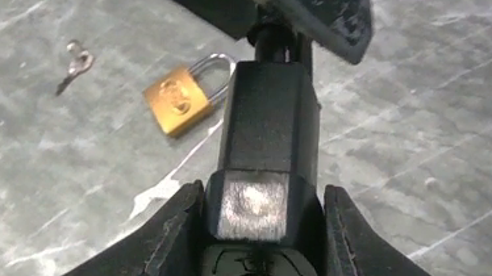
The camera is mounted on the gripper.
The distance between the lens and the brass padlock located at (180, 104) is 13.2 inches.
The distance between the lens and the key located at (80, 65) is 15.0 inches.
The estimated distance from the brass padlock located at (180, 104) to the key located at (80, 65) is 3.7 inches.
